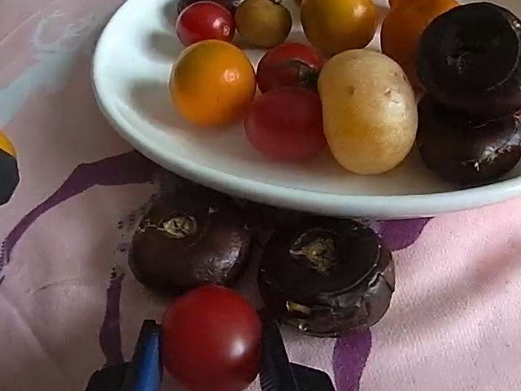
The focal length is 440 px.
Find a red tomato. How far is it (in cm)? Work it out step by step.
Position in the image: (210, 330)
Endpoints: (161, 342), (260, 342)
Apparent size = 260 - 161 = 99 px
True size ≈ 2.7 cm
Distance = focal length · true size / apparent size = 440 · 2.7 / 99 = 12.0 cm
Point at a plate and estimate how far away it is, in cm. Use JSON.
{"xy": [139, 46], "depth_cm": 22.5}
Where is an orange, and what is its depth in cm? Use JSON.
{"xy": [210, 78], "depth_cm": 16.7}
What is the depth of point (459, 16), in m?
0.12
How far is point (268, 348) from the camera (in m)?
0.11
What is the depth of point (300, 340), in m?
0.13
